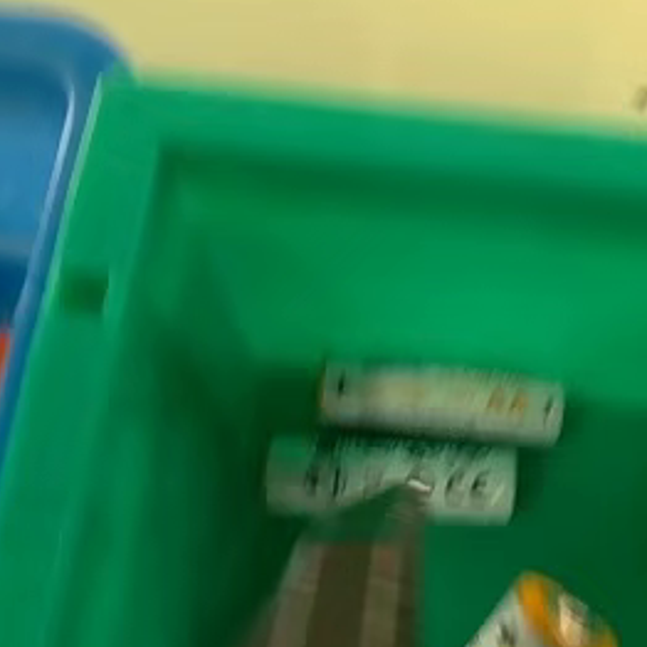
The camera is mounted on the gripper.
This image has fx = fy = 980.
> How far apart, point to point, are the silvery-white battery seen at (455, 403) and the green bin seen at (258, 238), in m?
approx. 0.060 m
> how big is the silvery-white battery seen at (455, 403) lengthwise
Report lengths in m.
approx. 0.050 m
> the silvery-white battery seen at (455, 403) how wide
Report lengths in m.
approx. 0.013 m
